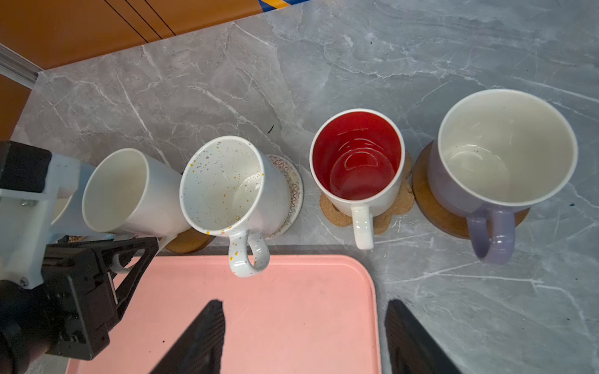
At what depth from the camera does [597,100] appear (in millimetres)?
249

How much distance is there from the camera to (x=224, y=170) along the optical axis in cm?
29.8

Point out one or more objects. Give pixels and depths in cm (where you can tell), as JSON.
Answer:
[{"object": "brown coaster", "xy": [425, 207], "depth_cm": 26.6}, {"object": "woven coaster", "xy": [292, 191]}, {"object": "lavender cup", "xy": [504, 152], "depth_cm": 23.8}, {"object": "speckled cup", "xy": [226, 183], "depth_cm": 31.3}, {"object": "paw-print coaster", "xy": [332, 211]}, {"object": "red-inside cup", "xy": [357, 159], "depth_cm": 29.8}]

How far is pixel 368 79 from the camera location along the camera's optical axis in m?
0.338

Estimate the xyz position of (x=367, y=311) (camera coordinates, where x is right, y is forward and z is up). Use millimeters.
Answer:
(69, 264, -116)

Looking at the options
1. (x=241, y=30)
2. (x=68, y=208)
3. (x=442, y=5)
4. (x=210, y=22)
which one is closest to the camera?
(x=68, y=208)

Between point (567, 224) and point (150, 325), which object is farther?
point (150, 325)

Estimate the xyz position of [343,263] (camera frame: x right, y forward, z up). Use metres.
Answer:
(0.049, 0.282, -0.077)

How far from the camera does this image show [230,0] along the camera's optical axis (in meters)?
0.448

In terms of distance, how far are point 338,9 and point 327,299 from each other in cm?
39.4

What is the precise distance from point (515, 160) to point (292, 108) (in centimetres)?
26.4

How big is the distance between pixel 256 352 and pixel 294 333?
0.155ft

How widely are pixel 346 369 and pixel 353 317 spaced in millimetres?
43

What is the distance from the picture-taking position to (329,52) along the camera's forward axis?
36.9cm

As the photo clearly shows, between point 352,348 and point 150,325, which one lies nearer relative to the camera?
point 352,348

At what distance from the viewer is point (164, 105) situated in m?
0.444

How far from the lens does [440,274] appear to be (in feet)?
0.836

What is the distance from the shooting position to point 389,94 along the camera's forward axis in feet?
1.059
